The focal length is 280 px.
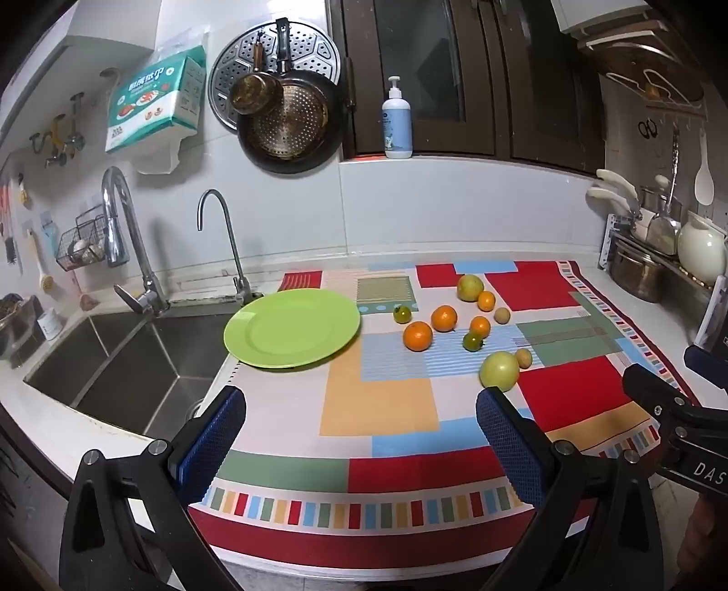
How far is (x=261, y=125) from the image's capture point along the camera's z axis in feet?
1.433

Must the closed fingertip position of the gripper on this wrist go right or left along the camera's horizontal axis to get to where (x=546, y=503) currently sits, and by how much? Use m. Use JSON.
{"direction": "right", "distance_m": 0.042}

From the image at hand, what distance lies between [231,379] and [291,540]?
0.758ft

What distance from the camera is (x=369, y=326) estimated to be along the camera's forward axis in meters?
0.449

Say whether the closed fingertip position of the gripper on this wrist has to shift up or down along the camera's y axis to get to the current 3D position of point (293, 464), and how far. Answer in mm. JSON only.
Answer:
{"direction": "down", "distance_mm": 122}

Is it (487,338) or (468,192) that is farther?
(468,192)

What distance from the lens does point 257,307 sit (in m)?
0.494

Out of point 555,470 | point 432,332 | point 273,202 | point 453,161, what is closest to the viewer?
point 555,470

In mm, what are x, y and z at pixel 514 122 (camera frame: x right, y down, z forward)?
(381, -463, 499)

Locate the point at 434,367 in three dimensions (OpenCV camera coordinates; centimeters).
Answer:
(9.7, 7.7, 35.5)

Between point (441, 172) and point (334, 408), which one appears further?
point (441, 172)

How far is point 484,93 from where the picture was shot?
471 mm

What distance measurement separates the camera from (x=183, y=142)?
0.472m

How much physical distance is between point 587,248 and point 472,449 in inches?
27.78

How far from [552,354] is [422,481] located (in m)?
0.274

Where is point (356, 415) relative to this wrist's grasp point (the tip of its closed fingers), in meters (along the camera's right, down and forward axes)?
(-0.004, 0.084, 0.167)

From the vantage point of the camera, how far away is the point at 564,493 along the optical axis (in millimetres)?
42

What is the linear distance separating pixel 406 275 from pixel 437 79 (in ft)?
1.601

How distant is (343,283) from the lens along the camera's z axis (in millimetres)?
586

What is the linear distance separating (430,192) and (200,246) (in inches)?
22.32

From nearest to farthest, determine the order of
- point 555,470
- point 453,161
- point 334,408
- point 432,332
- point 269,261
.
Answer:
point 555,470
point 334,408
point 432,332
point 453,161
point 269,261

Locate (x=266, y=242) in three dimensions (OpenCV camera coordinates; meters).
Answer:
(-0.220, -0.156, 0.615)

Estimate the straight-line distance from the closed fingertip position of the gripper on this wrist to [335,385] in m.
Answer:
0.222

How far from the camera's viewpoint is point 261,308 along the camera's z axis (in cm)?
49.7

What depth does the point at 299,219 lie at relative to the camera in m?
0.587

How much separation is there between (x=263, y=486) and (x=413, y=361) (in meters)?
0.245

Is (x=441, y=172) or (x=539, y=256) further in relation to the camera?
(x=539, y=256)
